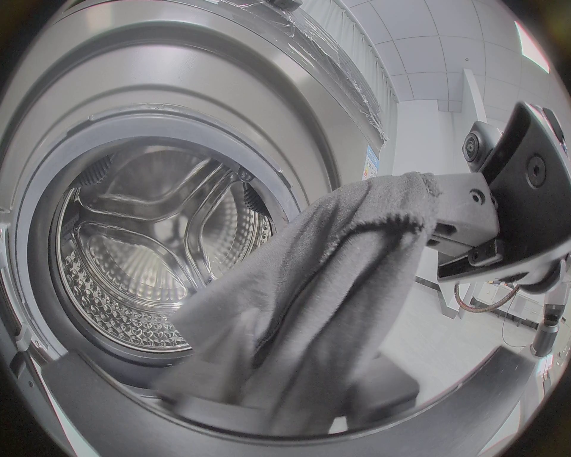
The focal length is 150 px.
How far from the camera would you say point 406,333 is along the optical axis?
0.73m

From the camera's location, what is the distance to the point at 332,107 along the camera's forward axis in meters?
0.14

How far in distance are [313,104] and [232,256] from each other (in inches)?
17.06

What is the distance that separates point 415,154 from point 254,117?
2757 millimetres

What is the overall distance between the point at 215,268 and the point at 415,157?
9.127 ft

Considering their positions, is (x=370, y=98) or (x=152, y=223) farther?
(x=152, y=223)

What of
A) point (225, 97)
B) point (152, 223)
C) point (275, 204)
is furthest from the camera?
point (152, 223)

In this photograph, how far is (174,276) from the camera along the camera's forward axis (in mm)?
345

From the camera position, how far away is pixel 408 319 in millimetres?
880

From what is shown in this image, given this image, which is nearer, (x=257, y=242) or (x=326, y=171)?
(x=326, y=171)

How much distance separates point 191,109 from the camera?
7.9cm

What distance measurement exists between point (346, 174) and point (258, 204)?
12.4 centimetres

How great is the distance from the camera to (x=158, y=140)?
75 millimetres

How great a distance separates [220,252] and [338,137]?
41.1 cm

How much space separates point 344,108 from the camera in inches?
6.15

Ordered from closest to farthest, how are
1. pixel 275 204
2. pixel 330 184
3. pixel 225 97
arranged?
pixel 225 97
pixel 275 204
pixel 330 184

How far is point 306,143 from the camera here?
5.73 inches

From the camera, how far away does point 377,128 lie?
0.700 feet

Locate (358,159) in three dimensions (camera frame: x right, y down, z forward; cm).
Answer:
(10.8, -10.2, 20.4)

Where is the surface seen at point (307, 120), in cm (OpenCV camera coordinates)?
(2.2, -10.8, 13.6)

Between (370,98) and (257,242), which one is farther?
(257,242)

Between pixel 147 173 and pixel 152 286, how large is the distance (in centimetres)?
27.8

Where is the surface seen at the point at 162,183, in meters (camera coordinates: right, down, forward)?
(-0.277, -0.101, 0.284)
